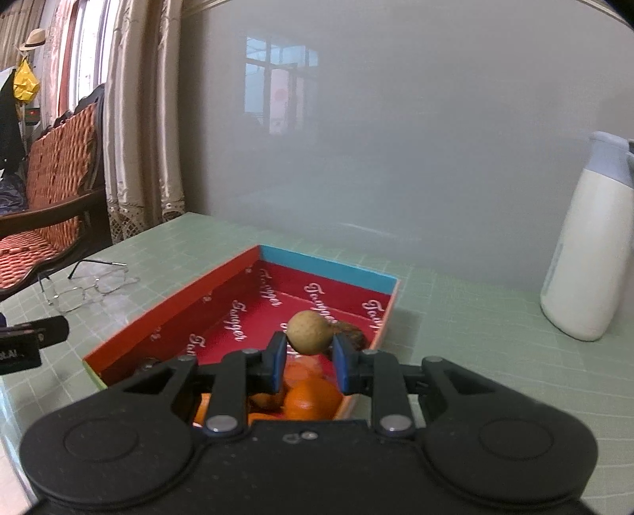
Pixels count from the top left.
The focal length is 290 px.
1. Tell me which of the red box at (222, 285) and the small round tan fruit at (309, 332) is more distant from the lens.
red box
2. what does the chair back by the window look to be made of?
woven wicker or rattan
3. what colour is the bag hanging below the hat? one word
Yellow
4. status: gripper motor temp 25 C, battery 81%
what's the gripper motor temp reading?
The gripper motor temp is 25 C.
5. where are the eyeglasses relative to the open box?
The eyeglasses are on the table to the left of the box.
